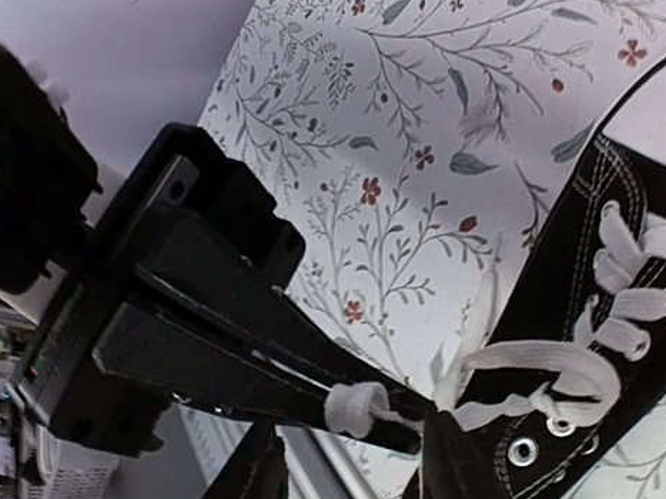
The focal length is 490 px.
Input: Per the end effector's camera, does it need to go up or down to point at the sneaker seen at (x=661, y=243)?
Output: The gripper should go up.
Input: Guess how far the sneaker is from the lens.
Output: Maybe 12.5 cm.
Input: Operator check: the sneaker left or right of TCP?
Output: Looks like right.
